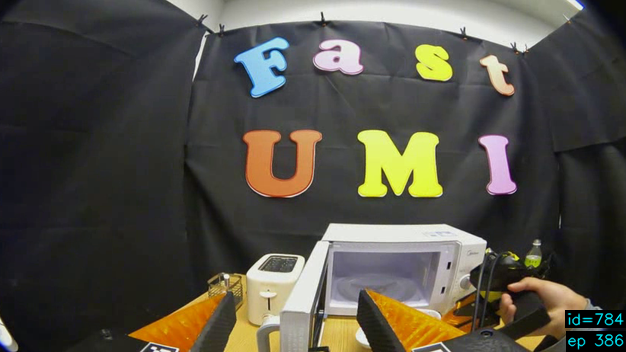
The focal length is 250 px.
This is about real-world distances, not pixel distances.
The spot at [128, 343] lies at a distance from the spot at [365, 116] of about 97.8 centimetres.
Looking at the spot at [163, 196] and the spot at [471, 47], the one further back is the spot at [471, 47].
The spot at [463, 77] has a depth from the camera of 89.3 centimetres.
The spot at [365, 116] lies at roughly 92.3 centimetres from the camera.
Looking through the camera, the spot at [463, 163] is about 83.1 centimetres away.
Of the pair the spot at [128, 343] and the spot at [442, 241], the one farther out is the spot at [442, 241].
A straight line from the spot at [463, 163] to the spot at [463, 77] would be 48.4 centimetres long.
